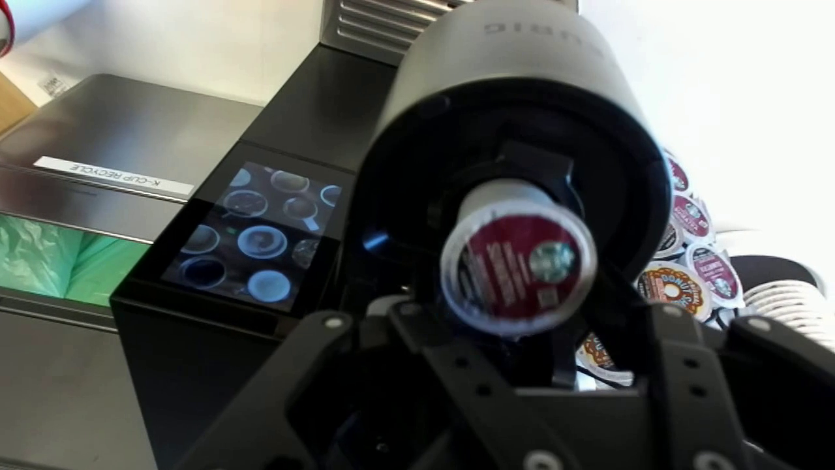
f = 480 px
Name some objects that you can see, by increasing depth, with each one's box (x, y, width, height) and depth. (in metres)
black coffee machine: [111, 0, 356, 470], 0.227 m
green plastic bag: [0, 215, 83, 83], 0.411 m
green plastic bag: [65, 234, 84, 73], 0.439 m
brown cardboard box: [0, 74, 37, 60], 0.499 m

